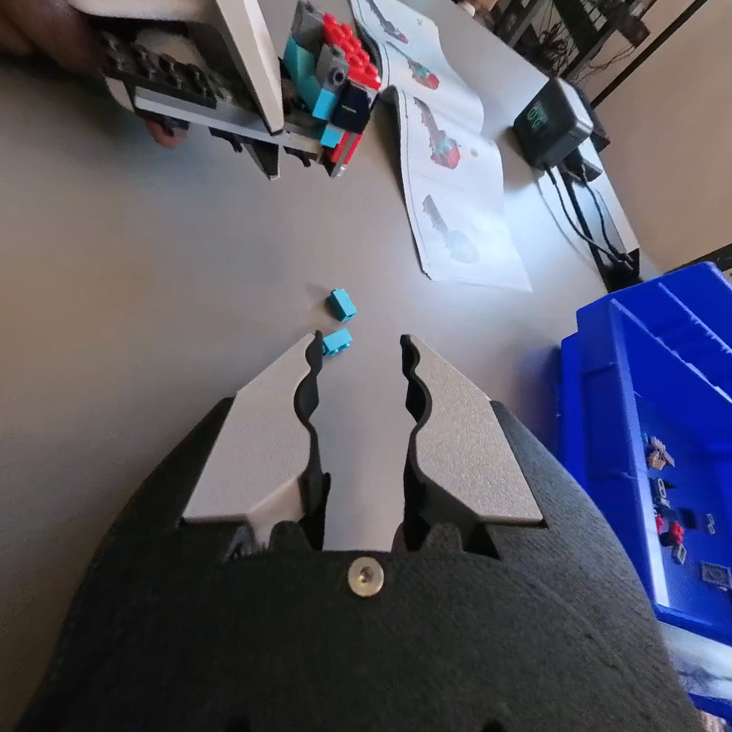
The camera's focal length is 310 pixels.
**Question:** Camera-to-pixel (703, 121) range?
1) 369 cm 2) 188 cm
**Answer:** 2

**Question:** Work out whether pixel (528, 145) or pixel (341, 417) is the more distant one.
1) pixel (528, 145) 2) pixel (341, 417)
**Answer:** 1

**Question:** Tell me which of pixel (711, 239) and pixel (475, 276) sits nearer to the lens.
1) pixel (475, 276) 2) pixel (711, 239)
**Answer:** 1

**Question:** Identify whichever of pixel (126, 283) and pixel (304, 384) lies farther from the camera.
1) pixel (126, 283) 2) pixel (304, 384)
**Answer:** 1

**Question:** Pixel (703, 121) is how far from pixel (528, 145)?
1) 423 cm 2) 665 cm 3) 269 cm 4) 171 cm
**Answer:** 3

